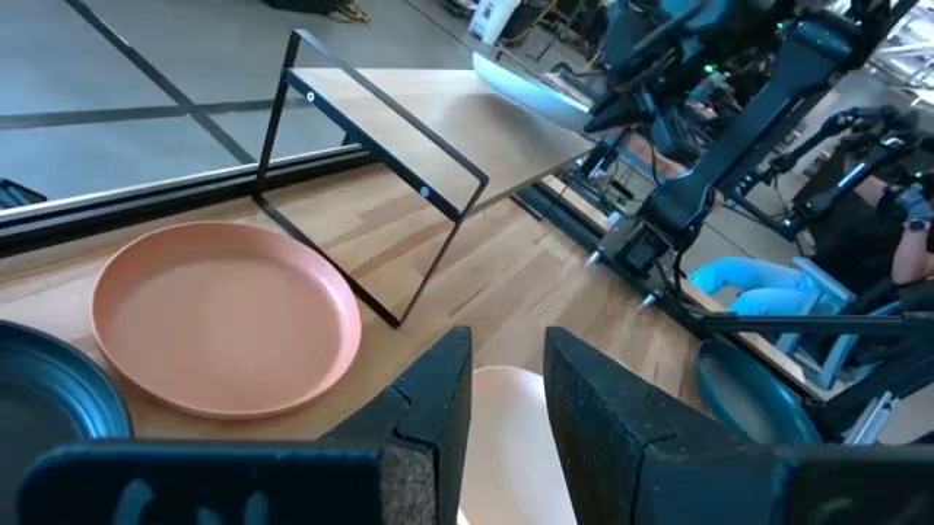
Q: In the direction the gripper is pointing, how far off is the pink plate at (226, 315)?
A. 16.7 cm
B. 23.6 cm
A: B. 23.6 cm
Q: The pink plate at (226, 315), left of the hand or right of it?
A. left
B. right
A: A. left
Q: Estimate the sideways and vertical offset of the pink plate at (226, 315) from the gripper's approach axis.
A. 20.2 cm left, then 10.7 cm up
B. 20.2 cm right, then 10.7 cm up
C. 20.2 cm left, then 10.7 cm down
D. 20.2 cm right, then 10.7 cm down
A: C. 20.2 cm left, then 10.7 cm down
